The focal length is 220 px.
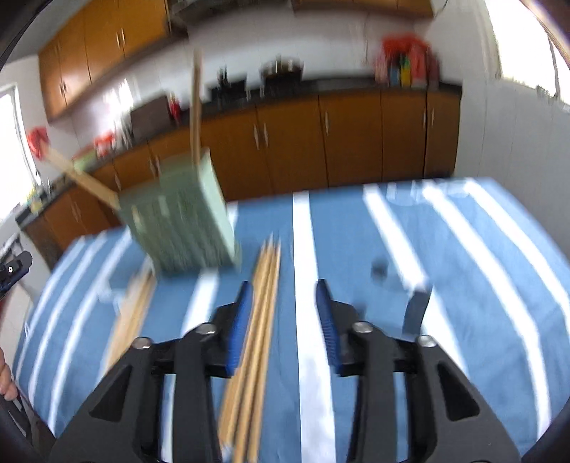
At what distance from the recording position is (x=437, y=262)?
240 mm

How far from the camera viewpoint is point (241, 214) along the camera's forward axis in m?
0.401

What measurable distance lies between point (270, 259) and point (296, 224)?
0.084 meters

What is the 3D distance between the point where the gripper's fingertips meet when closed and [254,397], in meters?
0.122

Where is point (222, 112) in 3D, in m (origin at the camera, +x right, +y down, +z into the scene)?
(-0.376, -0.713, 1.144)

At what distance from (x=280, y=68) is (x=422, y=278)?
1.465 meters

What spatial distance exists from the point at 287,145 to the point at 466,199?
1.145 m

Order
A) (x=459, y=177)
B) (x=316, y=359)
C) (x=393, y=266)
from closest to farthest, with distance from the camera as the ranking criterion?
1. (x=316, y=359)
2. (x=393, y=266)
3. (x=459, y=177)

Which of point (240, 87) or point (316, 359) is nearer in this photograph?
point (316, 359)

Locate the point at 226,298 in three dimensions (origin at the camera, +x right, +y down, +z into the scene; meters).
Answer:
(-0.072, 0.083, 0.259)

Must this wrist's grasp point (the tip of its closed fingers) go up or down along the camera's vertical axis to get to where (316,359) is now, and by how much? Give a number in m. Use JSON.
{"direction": "down", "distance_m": 0.086}

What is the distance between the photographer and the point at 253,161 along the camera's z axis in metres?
1.361

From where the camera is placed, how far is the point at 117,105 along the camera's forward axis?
1398mm

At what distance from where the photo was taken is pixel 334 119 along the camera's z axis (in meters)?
1.214

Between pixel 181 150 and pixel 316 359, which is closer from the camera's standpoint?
pixel 316 359

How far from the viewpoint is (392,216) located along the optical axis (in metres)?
0.331

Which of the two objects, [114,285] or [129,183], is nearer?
[114,285]

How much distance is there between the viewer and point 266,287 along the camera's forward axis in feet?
0.845

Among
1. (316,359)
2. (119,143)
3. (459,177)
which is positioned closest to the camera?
(316,359)

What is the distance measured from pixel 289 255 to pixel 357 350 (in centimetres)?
23.3

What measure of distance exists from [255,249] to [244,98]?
1.324 meters

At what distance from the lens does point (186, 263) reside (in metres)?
0.281

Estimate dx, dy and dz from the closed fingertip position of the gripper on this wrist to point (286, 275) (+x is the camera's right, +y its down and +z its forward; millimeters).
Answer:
(1, 19, 145)

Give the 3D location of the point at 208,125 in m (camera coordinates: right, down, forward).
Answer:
(-0.469, -0.649, 1.186)

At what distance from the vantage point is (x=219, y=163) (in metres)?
1.346

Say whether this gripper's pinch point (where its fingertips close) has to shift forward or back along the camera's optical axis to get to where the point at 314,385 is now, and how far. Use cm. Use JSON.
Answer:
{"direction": "forward", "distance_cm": 3.2}

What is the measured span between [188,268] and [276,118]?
46.01 inches
